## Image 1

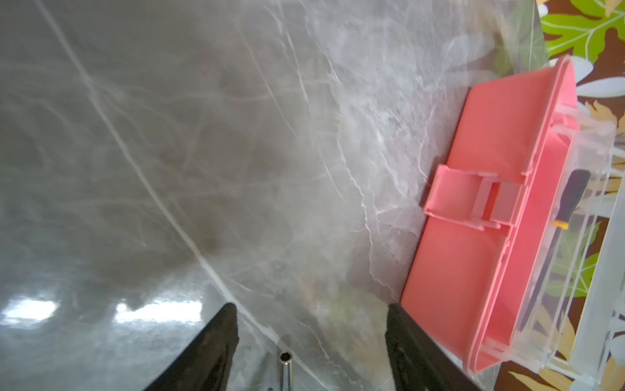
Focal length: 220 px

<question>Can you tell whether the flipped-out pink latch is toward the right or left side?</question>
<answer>Right</answer>
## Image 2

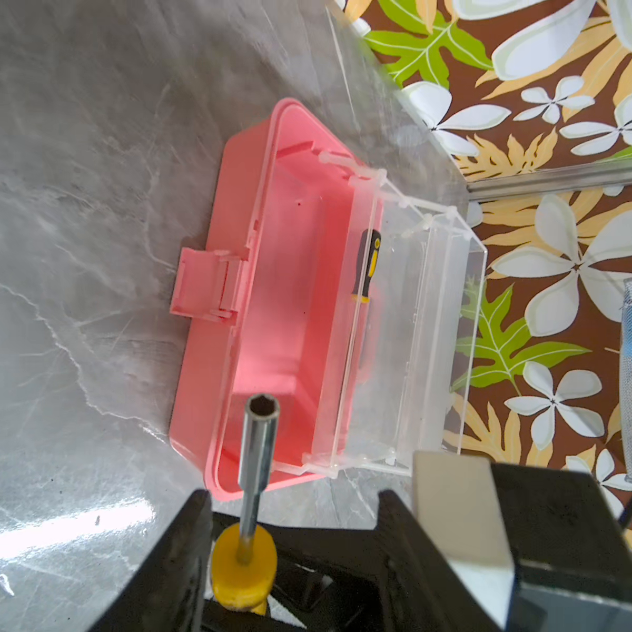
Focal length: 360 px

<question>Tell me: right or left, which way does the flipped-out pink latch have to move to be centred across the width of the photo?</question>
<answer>Right</answer>
